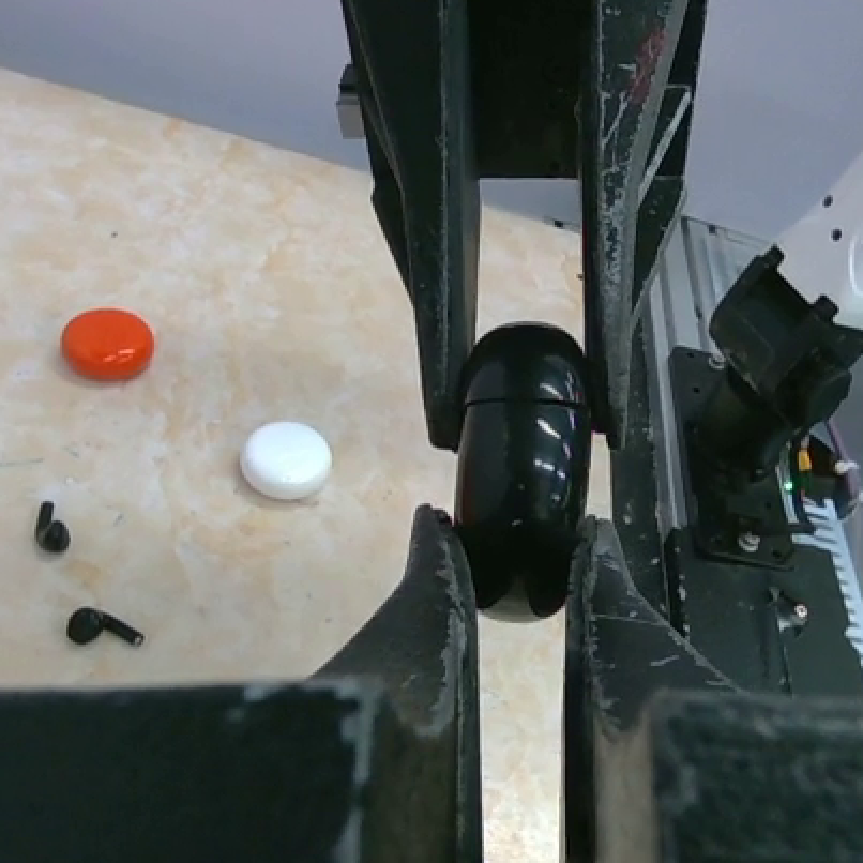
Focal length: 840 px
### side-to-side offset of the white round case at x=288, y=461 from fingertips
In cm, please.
Something like 13.2 centimetres left.

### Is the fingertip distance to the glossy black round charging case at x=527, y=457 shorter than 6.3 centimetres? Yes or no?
yes

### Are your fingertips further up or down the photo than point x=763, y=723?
In the photo, the fingertips appear further up.

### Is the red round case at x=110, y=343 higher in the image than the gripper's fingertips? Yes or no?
Yes.

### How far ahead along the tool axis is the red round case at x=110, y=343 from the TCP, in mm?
Looks like 260 millimetres.

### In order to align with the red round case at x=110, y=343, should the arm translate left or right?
Left!

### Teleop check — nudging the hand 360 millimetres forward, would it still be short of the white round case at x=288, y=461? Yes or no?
no

